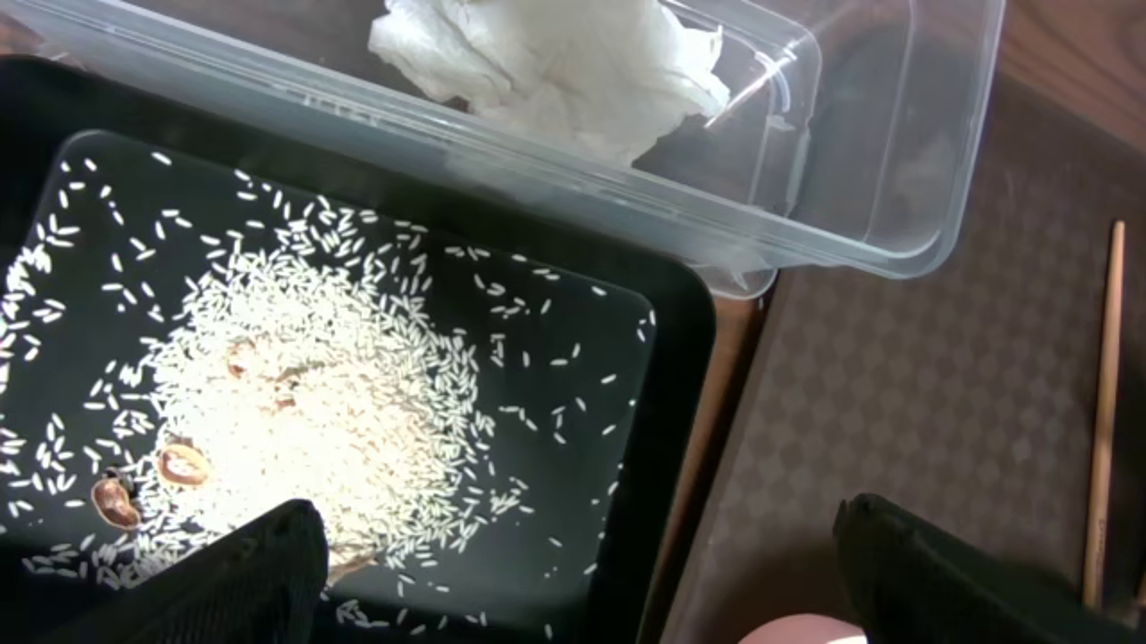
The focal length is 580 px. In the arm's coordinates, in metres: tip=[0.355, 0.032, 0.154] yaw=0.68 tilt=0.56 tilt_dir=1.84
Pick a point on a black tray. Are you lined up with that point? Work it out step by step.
Black tray: at (61, 104)
Where the gripper would land: (485, 420)
Gap right in the picture ≈ -0.153 m
Gap up in the picture ≈ 0.116 m
Picture right, in the arm's axes = (cos(yaw), sin(yaw)) = (cos(0.68), sin(0.68)) = (0.778, 0.629)
Picture up, in the arm's axes = (-sin(yaw), cos(yaw)) = (-0.629, 0.778)
Move = gap right × picture right + gap up × picture up = -0.153 × (0.778, 0.629) + 0.116 × (-0.629, 0.778) = (-0.192, -0.006) m
Target = tip + move = (0.355, 0.032) + (-0.192, -0.006) = (0.163, 0.026) m
Length of the move = √((-0.192)² + (-0.006)²) = 0.192 m
Lined up (within 0.02 m)? 0.192 ≥ 0.02, so no
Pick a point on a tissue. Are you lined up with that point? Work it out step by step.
Tissue: at (579, 70)
Where the gripper would land: (485, 420)
Gap right in the picture ≈ 0.032 m
Gap up in the picture ≈ 0.144 m
Picture right, in the arm's axes = (cos(yaw), sin(yaw)) = (cos(0.68), sin(0.68)) = (0.778, 0.629)
Picture up, in the arm's axes = (-sin(yaw), cos(yaw)) = (-0.629, 0.778)
Move = gap right × picture right + gap up × picture up = 0.032 × (0.778, 0.629) + 0.144 × (-0.629, 0.778) = (-0.066, 0.132) m
Target = tip + move = (0.355, 0.032) + (-0.066, 0.132) = (0.289, 0.164) m
Length of the move = √((-0.066)² + 0.132²) = 0.148 m
Lined up (within 0.02 m)? 0.148 ≥ 0.02, so no
